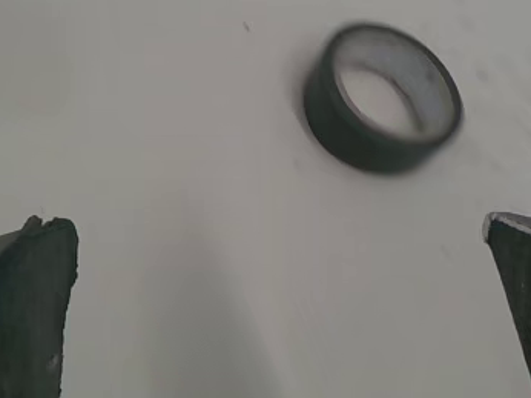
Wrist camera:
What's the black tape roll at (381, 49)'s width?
Approx. 4.5 centimetres.
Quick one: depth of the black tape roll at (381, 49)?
Approx. 19.8 centimetres.
